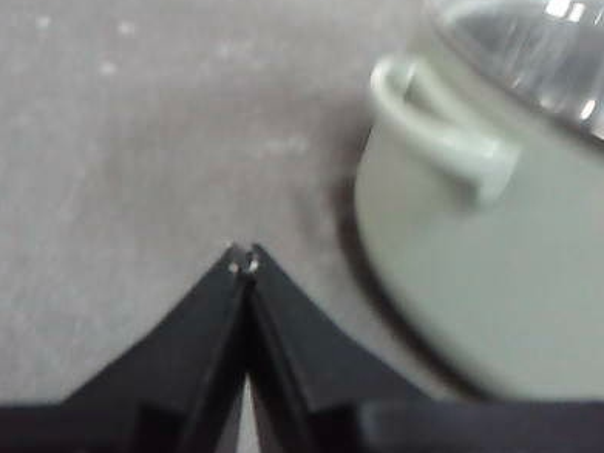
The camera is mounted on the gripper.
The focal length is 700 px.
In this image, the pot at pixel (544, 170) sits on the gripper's right.
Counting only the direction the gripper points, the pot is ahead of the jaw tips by 11.8 centimetres.
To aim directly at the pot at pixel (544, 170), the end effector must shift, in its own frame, down.
